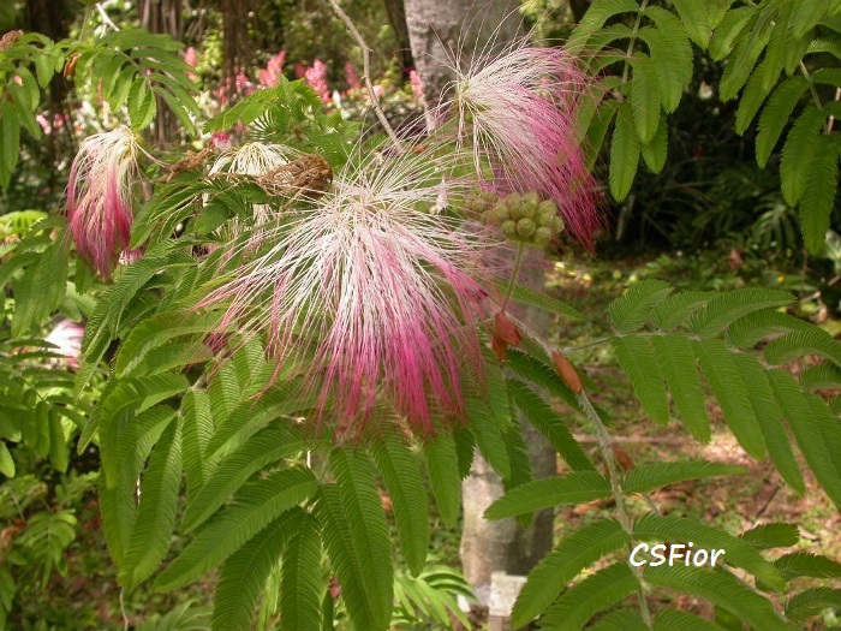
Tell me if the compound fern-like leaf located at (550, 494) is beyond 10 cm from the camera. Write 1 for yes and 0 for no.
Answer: 1
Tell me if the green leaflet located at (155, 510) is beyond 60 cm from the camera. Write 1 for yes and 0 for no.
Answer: 0
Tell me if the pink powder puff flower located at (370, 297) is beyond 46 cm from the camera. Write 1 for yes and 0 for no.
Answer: 0
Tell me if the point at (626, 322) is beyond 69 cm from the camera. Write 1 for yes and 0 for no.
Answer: 0
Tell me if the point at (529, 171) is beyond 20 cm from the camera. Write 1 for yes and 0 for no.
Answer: 1
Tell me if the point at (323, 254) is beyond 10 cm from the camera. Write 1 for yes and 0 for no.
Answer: 1
